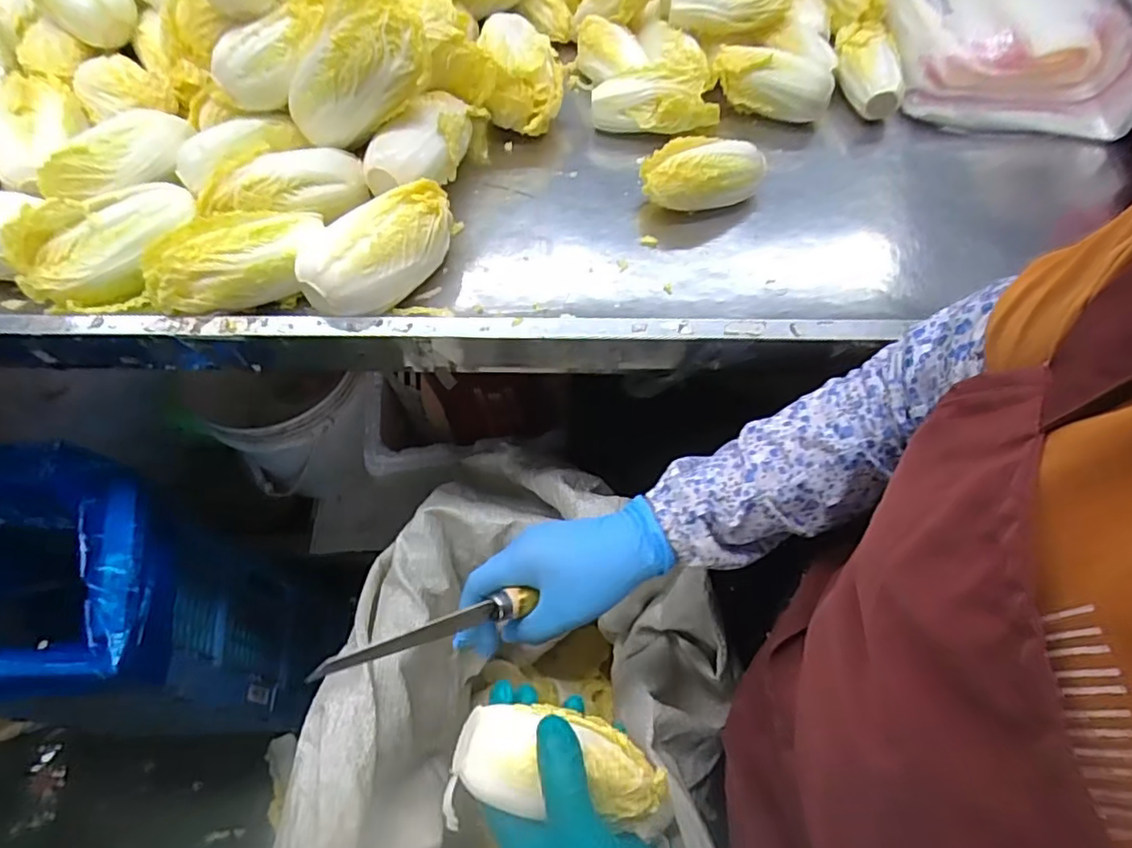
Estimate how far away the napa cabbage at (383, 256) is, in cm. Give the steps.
Edge pixels: (304, 295), (451, 212)
Actual span ~ 13.8 cm
Apparent span = sqrt((451 - 304)**2 + (295 - 212)**2) = 169 px
Focal length ~ 610 px
Distance from the camera = focal length * actual span / apparent span = 610 * 13.8 / 169 = 49.8 cm
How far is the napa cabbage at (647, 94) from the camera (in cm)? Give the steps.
Edge pixels: (590, 106), (719, 106)
Actual span ~ 13.2 cm
Apparent span = 719 - 590 = 129 px
Distance from the camera = focal length * actual span / apparent span = 610 * 13.2 / 129 = 62.4 cm
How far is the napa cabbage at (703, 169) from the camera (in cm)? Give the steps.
Edge pixels: (639, 172), (765, 172)
Actual span ~ 11.6 cm
Apparent span = 765 - 639 = 126 px
Distance from the camera = focal length * actual span / apparent span = 610 * 11.6 / 126 = 56.2 cm
